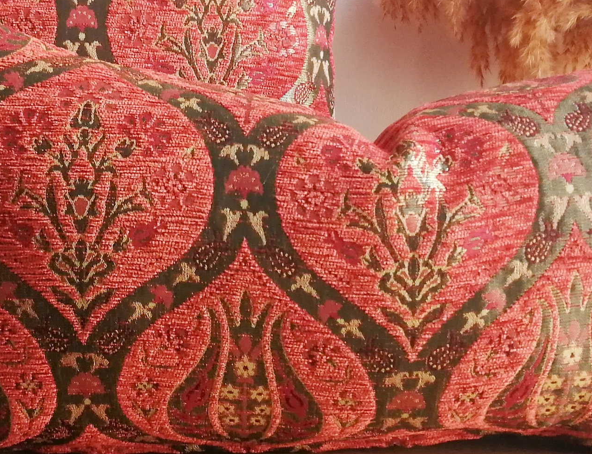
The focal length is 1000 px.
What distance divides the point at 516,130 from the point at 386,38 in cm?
49

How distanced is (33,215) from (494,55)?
0.63 m

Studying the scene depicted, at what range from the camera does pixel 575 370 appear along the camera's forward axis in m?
0.71

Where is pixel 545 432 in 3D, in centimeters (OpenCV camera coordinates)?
(19, 15, 77)

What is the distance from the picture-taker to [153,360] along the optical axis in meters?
0.69

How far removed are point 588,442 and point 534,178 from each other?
222 mm

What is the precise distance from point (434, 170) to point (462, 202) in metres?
0.03

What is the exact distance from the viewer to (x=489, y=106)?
0.75 m

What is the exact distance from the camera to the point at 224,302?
69 centimetres

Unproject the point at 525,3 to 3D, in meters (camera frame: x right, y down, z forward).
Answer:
(0.24, -0.23, 1.04)

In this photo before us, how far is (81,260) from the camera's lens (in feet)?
2.23

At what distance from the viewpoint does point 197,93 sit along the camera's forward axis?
0.72m

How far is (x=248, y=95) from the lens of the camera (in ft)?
2.43

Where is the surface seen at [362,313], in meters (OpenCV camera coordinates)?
(0.05, 0.06, 0.69)

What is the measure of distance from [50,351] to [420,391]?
257 millimetres

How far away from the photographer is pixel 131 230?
68 centimetres

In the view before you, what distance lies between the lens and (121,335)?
2.25ft

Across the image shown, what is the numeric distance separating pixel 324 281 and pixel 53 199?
0.19m
